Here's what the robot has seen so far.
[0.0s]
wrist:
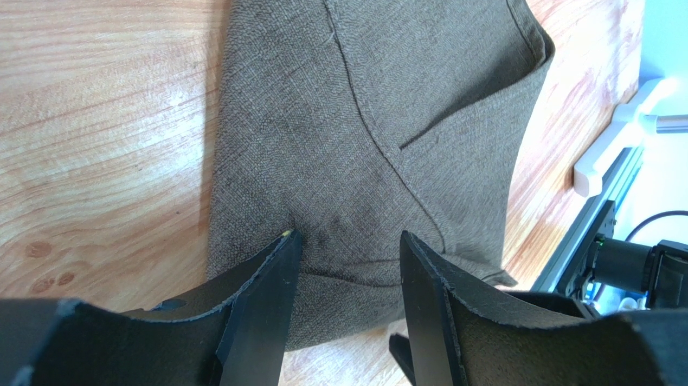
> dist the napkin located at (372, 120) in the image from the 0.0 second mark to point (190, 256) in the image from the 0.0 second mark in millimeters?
103
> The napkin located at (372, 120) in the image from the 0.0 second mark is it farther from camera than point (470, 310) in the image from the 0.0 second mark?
yes
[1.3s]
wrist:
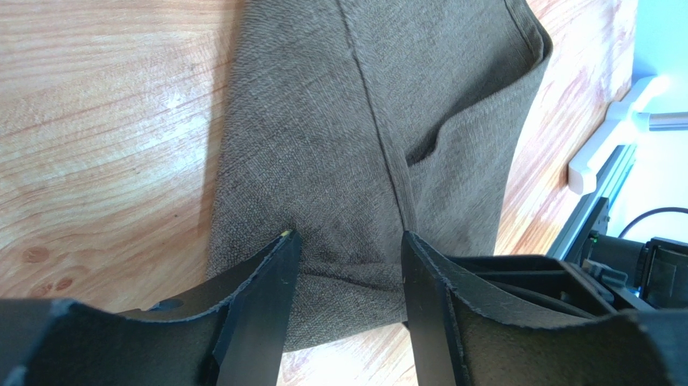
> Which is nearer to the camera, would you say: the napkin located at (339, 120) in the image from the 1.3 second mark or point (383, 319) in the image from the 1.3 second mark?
napkin located at (339, 120) in the image from the 1.3 second mark
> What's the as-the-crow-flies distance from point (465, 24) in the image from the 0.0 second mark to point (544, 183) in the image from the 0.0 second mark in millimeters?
202
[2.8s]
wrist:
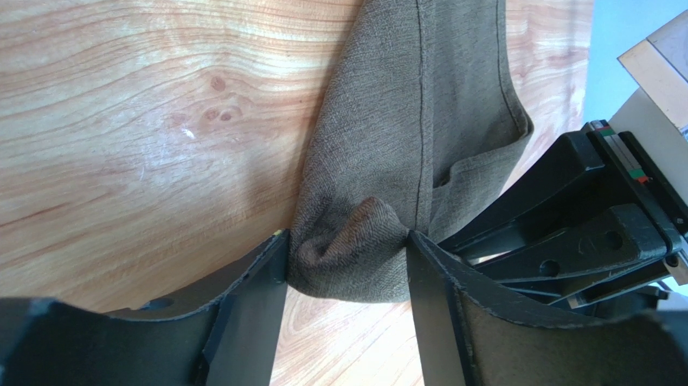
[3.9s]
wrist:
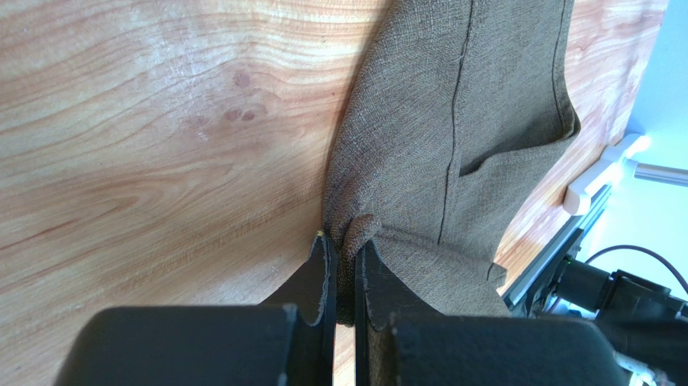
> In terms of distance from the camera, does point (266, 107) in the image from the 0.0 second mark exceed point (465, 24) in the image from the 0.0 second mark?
no
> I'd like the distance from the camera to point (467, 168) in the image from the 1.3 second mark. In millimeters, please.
236
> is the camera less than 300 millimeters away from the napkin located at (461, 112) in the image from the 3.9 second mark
yes
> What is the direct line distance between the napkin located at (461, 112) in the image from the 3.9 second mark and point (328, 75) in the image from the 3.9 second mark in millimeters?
98
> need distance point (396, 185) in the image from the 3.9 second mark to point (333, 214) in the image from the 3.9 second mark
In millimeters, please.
42
